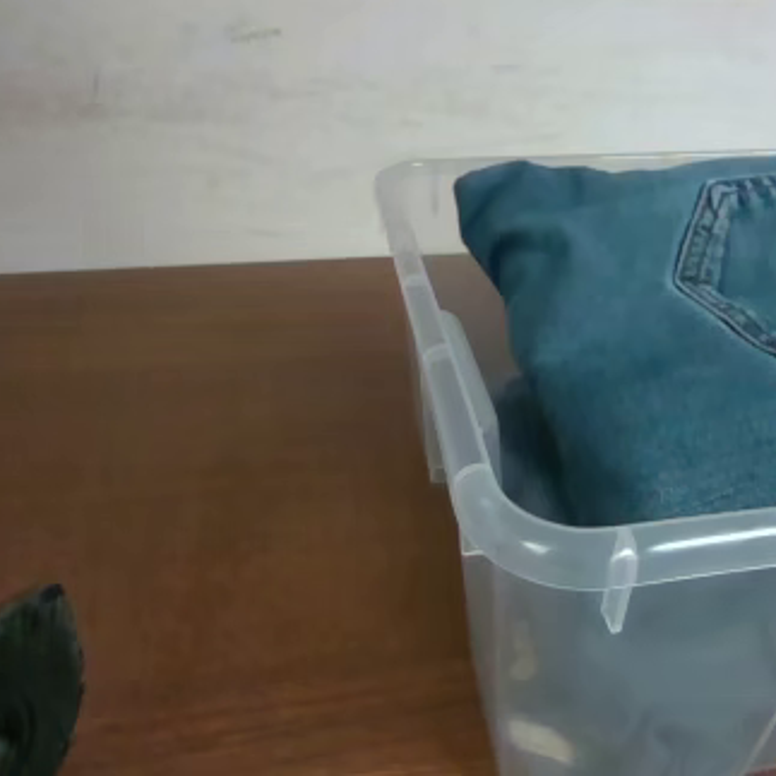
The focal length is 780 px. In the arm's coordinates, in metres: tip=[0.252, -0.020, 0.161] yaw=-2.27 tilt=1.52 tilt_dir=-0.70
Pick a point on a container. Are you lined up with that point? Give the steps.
Container: pixel (618, 609)
Spot straight below the gripper: below the image
Error right in the image ≈ 0.037 m
Error up in the image ≈ 0.059 m
Image right, in the arm's axes = (cos(yaw), sin(yaw)) = (cos(-2.27), sin(-2.27)) = (-0.644, -0.765)
Image up, in the arm's axes = (-sin(yaw), cos(yaw)) = (0.765, -0.644)
Move = error right × image right + error up × image up = 0.037 × (-0.644, -0.765) + 0.059 × (0.765, -0.644) = (0.021, -0.066) m
New position = tip + move = (0.252, -0.020) + (0.021, -0.066) = (0.273, -0.086) m
Length of the move = √(0.021² + (-0.066)²) = 0.069 m
Lined up (within 0.02 m)? 0.069 ≥ 0.02, so no
